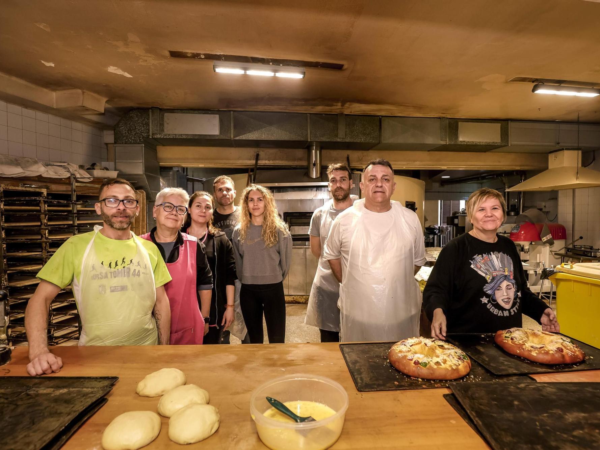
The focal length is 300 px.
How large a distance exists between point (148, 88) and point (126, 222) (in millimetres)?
2818

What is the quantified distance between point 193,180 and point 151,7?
16.4 ft

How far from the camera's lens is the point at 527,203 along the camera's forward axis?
6.51 metres

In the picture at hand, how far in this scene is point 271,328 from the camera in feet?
8.25

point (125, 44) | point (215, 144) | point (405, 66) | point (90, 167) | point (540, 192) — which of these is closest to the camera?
point (125, 44)

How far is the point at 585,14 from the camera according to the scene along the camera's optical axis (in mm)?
2394

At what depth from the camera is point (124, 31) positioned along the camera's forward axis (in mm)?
2492

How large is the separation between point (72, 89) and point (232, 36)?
8.02 feet

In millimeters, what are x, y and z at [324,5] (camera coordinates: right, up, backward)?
(178, 1645, -2228)

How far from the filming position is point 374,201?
6.26 feet

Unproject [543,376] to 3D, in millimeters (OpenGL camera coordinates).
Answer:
(881, -549, -1109)

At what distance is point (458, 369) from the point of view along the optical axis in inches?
43.1

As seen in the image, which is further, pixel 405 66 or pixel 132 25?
pixel 405 66

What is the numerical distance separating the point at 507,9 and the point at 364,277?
2333 millimetres

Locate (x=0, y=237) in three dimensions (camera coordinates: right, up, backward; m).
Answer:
(-2.84, -0.12, -2.68)

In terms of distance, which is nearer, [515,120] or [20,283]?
[20,283]

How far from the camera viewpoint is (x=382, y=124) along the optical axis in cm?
472

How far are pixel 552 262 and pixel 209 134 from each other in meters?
6.06

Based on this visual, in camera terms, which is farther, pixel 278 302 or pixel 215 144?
pixel 215 144

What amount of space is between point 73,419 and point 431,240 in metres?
8.69

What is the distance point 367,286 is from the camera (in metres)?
1.85

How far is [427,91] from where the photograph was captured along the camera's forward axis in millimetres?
3840

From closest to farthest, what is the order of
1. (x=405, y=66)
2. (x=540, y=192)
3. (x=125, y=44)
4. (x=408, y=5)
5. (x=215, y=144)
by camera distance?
(x=408, y=5)
(x=125, y=44)
(x=405, y=66)
(x=215, y=144)
(x=540, y=192)
